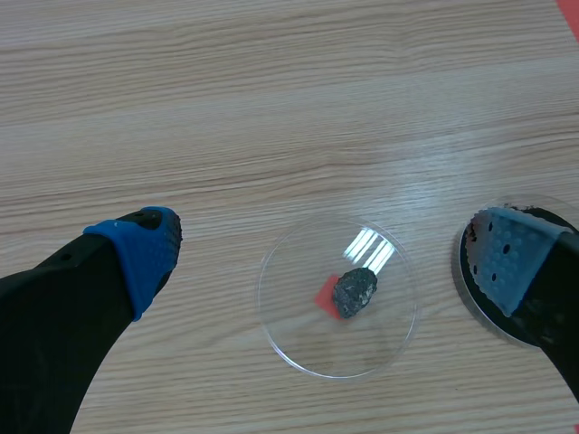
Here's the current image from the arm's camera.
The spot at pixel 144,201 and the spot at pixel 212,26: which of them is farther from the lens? The spot at pixel 212,26
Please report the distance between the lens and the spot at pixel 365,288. About 190 mm
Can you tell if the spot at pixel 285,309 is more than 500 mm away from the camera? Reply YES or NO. NO
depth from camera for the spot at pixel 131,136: About 255 mm
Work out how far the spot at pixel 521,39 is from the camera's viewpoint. About 272 mm
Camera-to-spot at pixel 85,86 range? About 274 mm
